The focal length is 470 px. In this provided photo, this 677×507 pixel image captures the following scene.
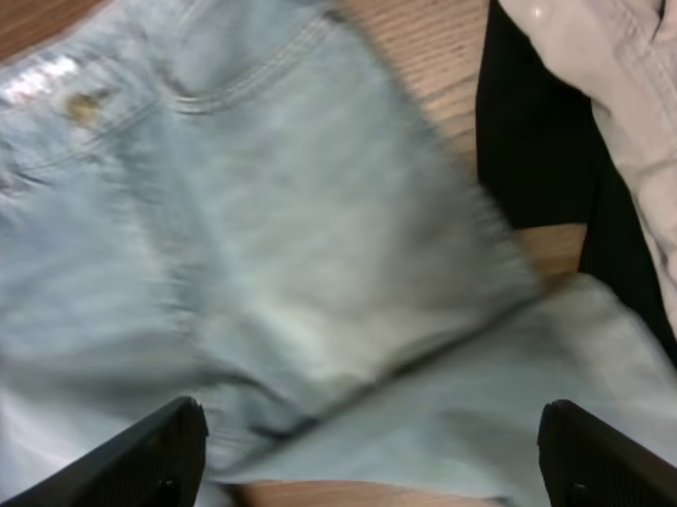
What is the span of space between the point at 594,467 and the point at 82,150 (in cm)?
33.7

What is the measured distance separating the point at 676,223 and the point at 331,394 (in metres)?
0.221

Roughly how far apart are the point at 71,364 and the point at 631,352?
0.380 meters

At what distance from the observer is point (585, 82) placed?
20.1cm

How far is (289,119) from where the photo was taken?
278 millimetres

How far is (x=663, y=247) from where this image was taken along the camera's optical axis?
8.53 inches

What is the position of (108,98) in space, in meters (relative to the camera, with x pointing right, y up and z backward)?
(-0.144, 0.098, -0.303)

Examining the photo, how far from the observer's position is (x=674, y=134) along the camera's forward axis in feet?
0.637

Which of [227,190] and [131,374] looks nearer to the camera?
[227,190]

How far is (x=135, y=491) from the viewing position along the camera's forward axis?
71 mm

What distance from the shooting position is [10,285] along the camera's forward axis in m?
0.357

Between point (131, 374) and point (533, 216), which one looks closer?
point (533, 216)

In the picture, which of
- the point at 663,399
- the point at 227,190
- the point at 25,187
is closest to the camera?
the point at 663,399

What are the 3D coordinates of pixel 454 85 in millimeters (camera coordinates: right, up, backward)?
(64, 92, -251)

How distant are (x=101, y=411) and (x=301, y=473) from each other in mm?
161

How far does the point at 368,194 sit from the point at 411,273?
0.177 feet

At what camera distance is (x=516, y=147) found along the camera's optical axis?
0.241 meters

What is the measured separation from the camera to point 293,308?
0.303m

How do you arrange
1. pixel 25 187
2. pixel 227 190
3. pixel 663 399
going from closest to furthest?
pixel 663 399
pixel 227 190
pixel 25 187

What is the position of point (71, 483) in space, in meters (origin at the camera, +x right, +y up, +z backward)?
(-0.034, -0.030, -0.062)

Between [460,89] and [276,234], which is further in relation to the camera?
[276,234]

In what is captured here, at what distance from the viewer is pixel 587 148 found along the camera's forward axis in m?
0.222

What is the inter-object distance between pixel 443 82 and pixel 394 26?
40 mm
